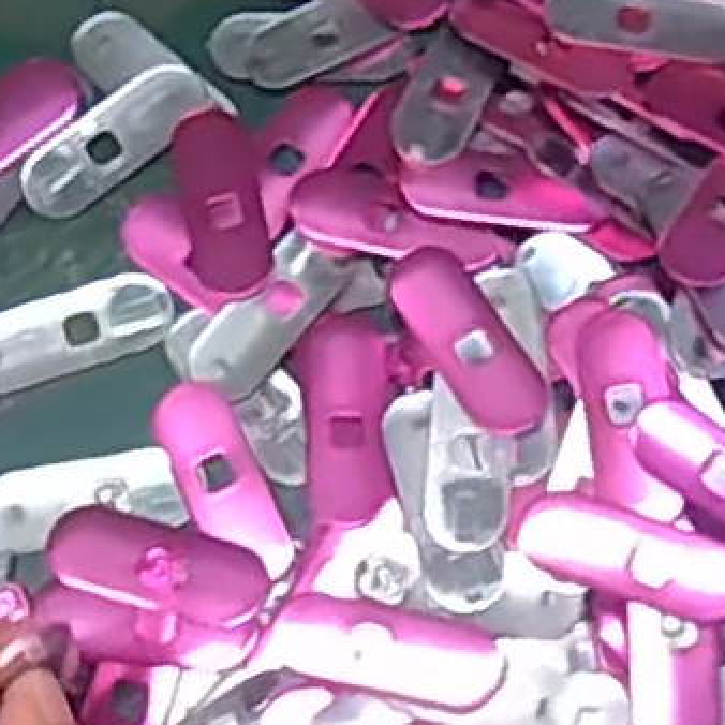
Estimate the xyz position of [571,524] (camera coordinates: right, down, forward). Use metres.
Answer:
(0.046, 0.035, 0.309)

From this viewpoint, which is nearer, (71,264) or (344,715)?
(344,715)

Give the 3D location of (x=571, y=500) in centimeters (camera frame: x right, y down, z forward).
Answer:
(4.6, 3.0, 30.9)

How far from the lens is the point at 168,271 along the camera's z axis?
34.2cm

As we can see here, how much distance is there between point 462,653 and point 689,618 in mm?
49

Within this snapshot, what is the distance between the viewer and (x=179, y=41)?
1.172 feet

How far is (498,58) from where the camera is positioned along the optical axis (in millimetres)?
349

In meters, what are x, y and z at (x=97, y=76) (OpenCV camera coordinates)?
(-0.066, -0.071, 0.357)

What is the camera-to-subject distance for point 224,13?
14.10 inches

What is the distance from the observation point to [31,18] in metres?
0.363

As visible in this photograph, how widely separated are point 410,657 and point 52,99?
0.533ft

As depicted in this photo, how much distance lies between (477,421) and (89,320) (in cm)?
9.6

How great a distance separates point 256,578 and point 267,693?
0.026 meters

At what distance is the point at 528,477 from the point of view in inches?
12.44

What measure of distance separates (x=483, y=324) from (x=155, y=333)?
0.257 ft

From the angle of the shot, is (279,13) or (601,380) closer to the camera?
(601,380)

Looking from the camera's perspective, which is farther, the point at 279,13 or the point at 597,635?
the point at 279,13

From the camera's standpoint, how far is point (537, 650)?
30.9cm

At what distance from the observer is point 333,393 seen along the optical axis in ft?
1.070

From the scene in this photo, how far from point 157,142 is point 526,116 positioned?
91 millimetres

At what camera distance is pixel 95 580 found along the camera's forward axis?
0.323 metres
